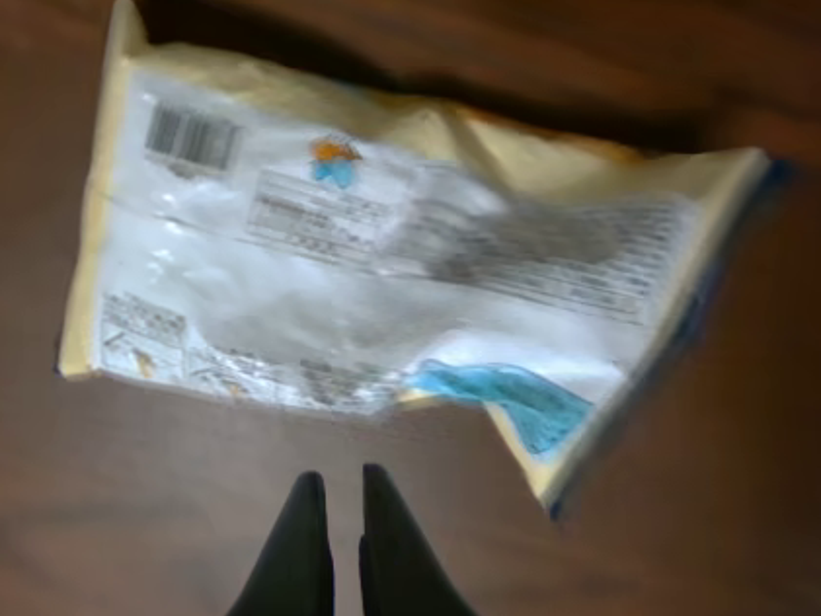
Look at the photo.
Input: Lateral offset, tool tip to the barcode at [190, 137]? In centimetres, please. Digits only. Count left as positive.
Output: +4.3
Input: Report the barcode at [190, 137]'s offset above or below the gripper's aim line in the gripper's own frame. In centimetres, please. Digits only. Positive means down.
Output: -3.3
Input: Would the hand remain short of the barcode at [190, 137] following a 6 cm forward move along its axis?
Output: Yes.
